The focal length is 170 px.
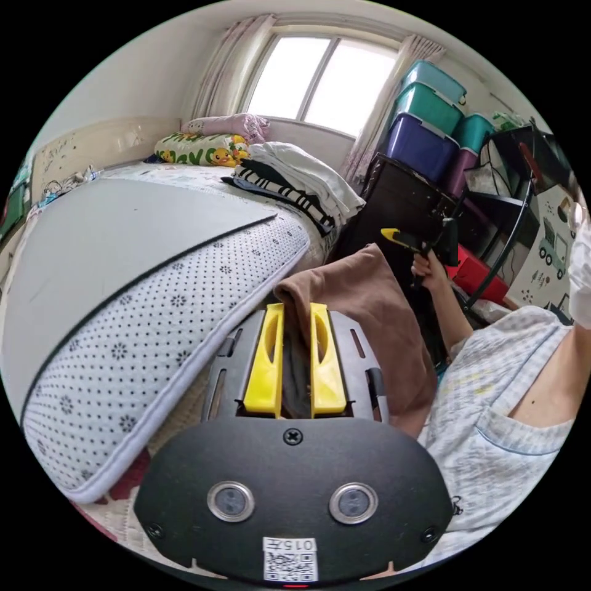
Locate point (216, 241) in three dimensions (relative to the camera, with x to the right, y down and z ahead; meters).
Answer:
(-0.116, -0.085, 0.224)

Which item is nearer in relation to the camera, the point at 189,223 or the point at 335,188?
the point at 189,223

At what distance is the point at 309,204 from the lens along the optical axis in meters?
0.529

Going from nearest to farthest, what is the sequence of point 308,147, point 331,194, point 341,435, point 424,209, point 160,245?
point 341,435 < point 160,245 < point 331,194 < point 424,209 < point 308,147

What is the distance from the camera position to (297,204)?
20.94 inches

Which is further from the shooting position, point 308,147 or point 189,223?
point 308,147

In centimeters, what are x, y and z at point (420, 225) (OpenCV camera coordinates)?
(90.6, -55.4, 101.0)

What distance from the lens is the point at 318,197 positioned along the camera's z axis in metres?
0.521

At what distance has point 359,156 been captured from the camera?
1.224m

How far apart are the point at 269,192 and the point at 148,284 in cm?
54.6

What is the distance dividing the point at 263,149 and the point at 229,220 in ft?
1.517

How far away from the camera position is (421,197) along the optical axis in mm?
896

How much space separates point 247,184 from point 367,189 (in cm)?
90.5

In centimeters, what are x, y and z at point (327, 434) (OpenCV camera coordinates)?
(1.0, 4.4, 4.7)

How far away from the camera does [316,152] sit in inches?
58.12

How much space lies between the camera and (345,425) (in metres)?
0.050

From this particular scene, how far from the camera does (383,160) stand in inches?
33.41

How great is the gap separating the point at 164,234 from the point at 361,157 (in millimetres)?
1803

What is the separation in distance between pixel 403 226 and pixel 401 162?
47.1cm

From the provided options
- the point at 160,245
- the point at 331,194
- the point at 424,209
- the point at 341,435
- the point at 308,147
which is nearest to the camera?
the point at 341,435

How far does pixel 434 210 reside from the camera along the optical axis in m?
0.906

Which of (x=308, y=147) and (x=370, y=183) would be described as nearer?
(x=370, y=183)

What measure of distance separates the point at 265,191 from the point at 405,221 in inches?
41.14
